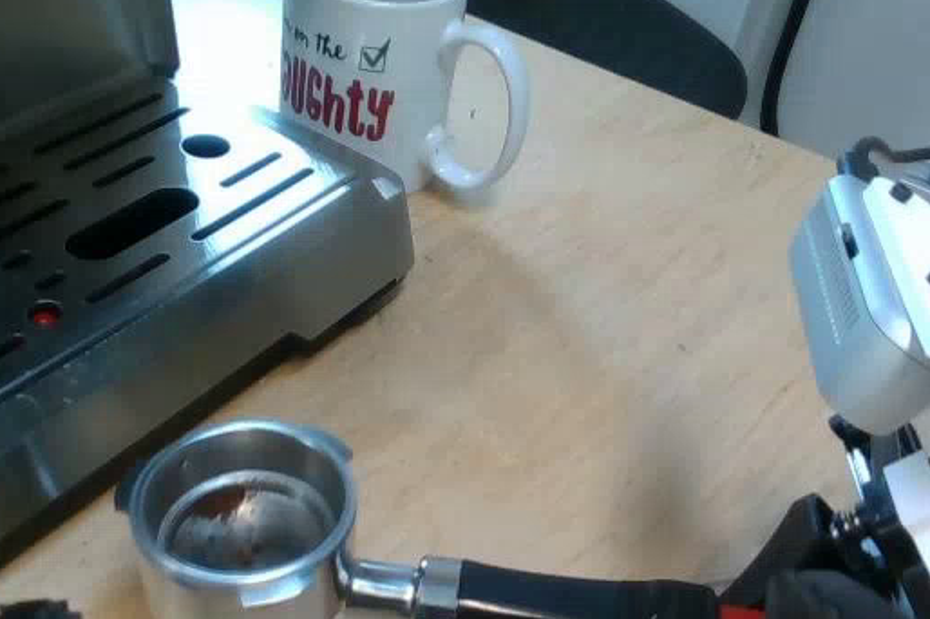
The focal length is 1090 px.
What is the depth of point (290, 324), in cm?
40.0
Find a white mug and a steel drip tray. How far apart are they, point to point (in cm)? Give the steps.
White mug: at (375, 31), depth ≈ 46.1 cm
Steel drip tray: at (17, 308), depth ≈ 34.4 cm
Offset across the image ≈ 16.8 cm
Depth offset = 46.1 - 34.4 = 11.7 cm
Straight-line distance = sqrt(offset across the image^2 + depth offset^2) = sqrt(16.8^2 + 11.7^2) = 20.5 cm
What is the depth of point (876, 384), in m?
0.24
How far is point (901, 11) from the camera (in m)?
1.25
